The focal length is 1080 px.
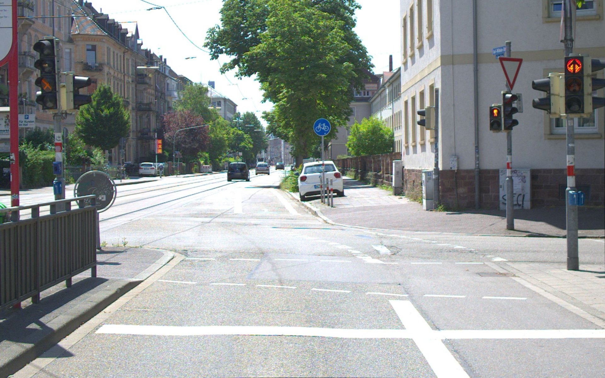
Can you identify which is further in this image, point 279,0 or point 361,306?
point 279,0

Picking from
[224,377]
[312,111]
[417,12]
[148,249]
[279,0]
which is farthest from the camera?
[279,0]

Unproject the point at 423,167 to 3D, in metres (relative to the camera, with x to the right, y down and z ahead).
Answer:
(4.16, -0.58, 36.33)

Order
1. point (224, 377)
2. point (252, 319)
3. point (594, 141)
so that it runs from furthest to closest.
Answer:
point (594, 141)
point (252, 319)
point (224, 377)

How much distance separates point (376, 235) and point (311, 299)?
34.9 ft

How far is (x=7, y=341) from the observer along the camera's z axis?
8639 millimetres

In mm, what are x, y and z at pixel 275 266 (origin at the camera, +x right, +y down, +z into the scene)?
(-368, 1206, 16145)

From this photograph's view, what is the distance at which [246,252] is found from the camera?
17796 millimetres

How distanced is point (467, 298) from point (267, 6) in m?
55.2

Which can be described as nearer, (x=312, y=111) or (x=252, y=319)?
(x=252, y=319)

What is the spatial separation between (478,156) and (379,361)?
2058cm

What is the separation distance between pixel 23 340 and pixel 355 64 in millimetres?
57406

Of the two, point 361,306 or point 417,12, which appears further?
point 417,12

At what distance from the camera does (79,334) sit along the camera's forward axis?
9.52m

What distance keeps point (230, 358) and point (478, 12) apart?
849 inches

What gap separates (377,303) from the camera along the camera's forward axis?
39.6 ft

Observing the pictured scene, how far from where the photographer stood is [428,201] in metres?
33.6

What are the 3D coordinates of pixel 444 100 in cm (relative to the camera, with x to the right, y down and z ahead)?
(418, -243, 3141)

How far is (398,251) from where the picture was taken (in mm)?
18895

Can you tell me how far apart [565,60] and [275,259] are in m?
13.4

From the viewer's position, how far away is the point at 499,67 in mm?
28310

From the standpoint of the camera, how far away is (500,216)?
26991 mm

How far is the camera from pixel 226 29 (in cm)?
6688
